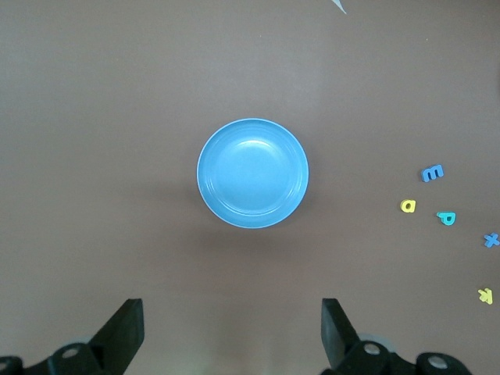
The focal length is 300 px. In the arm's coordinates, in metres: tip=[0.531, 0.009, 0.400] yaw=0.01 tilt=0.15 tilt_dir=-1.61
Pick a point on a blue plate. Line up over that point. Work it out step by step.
Blue plate: pixel (252, 172)
Where the gripper would land: (248, 173)
Gap right in the picture ≈ 0.009 m
Gap up in the picture ≈ 0.003 m
Picture right, in the arm's axes = (cos(yaw), sin(yaw)) = (cos(0.01), sin(0.01)) = (1.000, 0.010)
Picture up, in the arm's axes = (-sin(yaw), cos(yaw)) = (-0.010, 1.000)
Move = gap right × picture right + gap up × picture up = 0.009 × (1.000, 0.010) + 0.003 × (-0.010, 1.000) = (0.009, 0.003) m
Target = tip + move = (0.531, 0.009) + (0.009, 0.003) = (0.540, 0.012) m
Length of the move = √(0.009² + 0.003²) = 0.009 m
Lined up before moving (within 0.02 m)? 0.009 < 0.02, so yes
